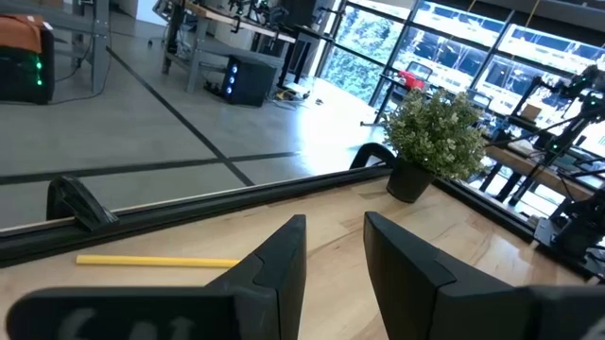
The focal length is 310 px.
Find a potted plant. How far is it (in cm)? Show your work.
Position in the image: (436, 142)
Opposite edges: (393, 147), (482, 142)
Apparent span = √((482 − 393)² + (147 − 142)²) = 89 px
Real span ≈ 14.8 cm
Distance from the camera = focal length × real span / apparent span = 310 × 14.8 / 89 = 51.6 cm
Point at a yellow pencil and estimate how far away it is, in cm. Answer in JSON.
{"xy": [110, 260], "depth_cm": 25.9}
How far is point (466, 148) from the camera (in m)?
0.518
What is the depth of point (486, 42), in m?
3.711
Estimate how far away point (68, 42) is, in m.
2.578
